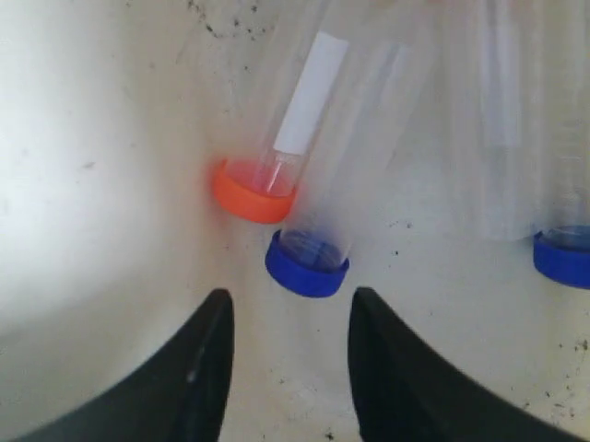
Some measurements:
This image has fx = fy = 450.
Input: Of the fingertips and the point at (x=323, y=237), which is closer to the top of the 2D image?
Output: the point at (x=323, y=237)
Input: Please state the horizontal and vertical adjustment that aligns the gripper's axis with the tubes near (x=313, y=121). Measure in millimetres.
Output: 10 mm right, 38 mm up
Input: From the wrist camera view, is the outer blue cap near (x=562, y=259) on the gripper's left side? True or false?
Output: false
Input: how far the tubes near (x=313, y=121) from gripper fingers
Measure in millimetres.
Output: 96 mm
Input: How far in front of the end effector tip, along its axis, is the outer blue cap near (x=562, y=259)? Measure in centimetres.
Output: 4.5 cm
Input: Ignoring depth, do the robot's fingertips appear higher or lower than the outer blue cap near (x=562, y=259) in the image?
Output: lower
